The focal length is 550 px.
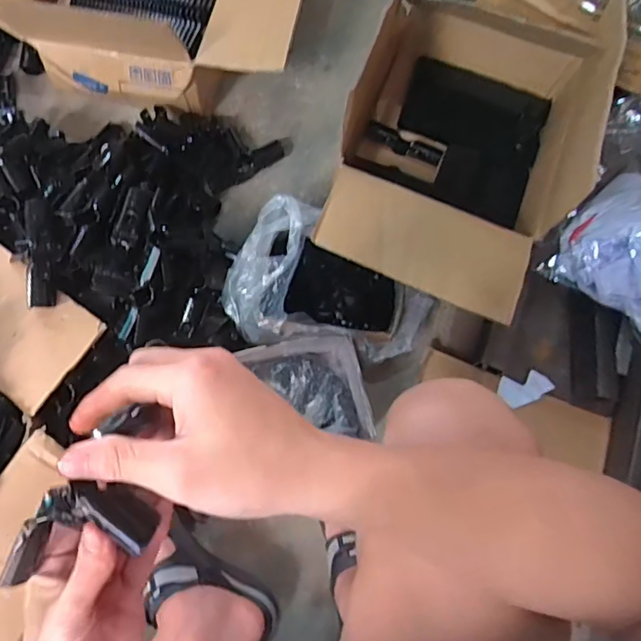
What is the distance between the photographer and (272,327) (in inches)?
27.41

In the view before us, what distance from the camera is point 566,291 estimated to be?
0.81 meters

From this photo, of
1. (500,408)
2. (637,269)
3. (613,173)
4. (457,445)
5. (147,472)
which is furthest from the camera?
(613,173)

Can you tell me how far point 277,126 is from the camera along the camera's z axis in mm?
881

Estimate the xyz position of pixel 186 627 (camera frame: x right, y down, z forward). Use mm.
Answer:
(-147, 331, 598)

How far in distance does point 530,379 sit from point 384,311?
0.22 meters

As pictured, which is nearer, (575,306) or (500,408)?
(500,408)

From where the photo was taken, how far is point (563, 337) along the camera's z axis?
81.9 cm

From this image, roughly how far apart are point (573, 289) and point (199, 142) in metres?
0.58

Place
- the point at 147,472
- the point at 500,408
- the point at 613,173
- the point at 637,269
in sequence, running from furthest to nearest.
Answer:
the point at 613,173 → the point at 637,269 → the point at 500,408 → the point at 147,472

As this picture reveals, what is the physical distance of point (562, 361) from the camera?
2.669 ft

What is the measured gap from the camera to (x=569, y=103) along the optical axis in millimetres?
756

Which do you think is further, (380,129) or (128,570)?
(380,129)

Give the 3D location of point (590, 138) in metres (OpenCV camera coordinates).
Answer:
(0.307, -0.211, 0.646)

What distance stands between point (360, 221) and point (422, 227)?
79 mm

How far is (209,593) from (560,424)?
51.9cm

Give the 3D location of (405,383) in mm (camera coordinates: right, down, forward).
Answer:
(118, 88, 795)

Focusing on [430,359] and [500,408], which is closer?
[500,408]

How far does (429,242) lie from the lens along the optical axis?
69.3cm

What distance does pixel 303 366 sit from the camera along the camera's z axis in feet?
2.52

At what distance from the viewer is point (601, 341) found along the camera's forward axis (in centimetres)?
79.7

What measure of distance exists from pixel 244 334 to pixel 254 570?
0.31m

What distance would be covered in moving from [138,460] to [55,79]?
819 mm
